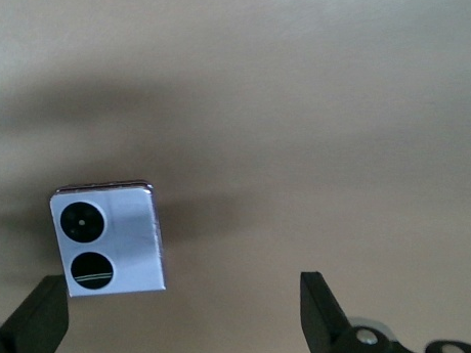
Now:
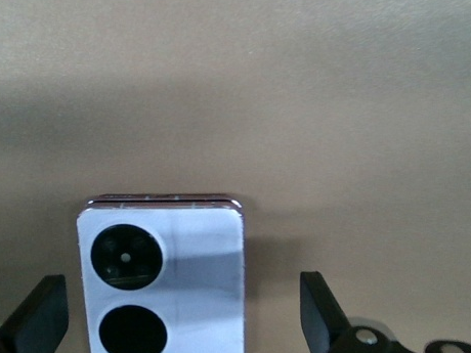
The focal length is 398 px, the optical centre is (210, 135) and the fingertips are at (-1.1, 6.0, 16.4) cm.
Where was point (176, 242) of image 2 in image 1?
[111, 210]
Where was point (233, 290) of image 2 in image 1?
[150, 238]
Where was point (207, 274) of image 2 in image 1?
[132, 229]
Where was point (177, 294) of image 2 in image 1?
[116, 243]
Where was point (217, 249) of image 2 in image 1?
[137, 213]
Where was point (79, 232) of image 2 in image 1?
[51, 209]
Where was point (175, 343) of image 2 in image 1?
[119, 274]
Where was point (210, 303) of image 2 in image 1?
[137, 247]
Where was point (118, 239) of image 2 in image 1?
[76, 211]
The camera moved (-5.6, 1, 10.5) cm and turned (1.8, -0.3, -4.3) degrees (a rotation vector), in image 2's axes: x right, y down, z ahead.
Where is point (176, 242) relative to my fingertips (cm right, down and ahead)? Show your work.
In image 1: (111, 210)
Lens distortion: small
With the camera's turn undone = (111, 210) rotated by (-1.8, 0.3, 4.3) degrees = (107, 215)
Parallax in x = 107 - 176 = -69 px
Pixels from centre = 107 - 210 = -103 px
Depth = (focal length · move right - pixels from centre · move ahead) / parallax = (398 · (-5.6) - (-103) · 10.5) / (-69) = (-2228.8 - (-1081.5)) / (-69) = -1147.3 / (-69) = 16.6 cm
Right of the camera = (x - centre x) · depth / focal length = (176 - 210) · 16.6 / 398 = -1.4 cm
Down from the camera = (y - centre y) · depth / focal length = (242 - 135) · 16.6 / 398 = 4.5 cm
Offset = (right, down, depth) - fingertips = (-1.4, 4.5, 16.6) - (-1.1, 6.0, 16.4) = (-0.3, -1.5, 0.2) cm
Between the fingers? maybe
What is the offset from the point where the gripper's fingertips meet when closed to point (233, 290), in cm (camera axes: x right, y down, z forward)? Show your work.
In image 1: (150, 238)
Lens distortion: small
With the camera's turn undone = (150, 238) rotated by (-1.8, 0.3, 4.3) degrees = (144, 247)
Parallax in x = 144 - 233 = -89 px
Pixels from centre = 144 - 210 = -66 px
Depth = (focal length · move right - pixels from centre · move ahead) / parallax = (398 · (-5.6) - (-66) · 10.5) / (-89) = (-2228.8 - (-693)) / (-89) = -1535.8 / (-89) = 17.3 cm
Right of the camera = (x - centre x) · depth / focal length = (233 - 210) · 17.3 / 398 = 1.0 cm
Down from the camera = (y - centre y) · depth / focal length = (290 - 135) · 17.3 / 398 = 6.7 cm
Offset = (right, down, depth) - fingertips = (1.0, 6.7, 17.3) - (-1.1, 6.0, 16.4) = (2.1, 0.7, 0.9) cm
Between the fingers? maybe
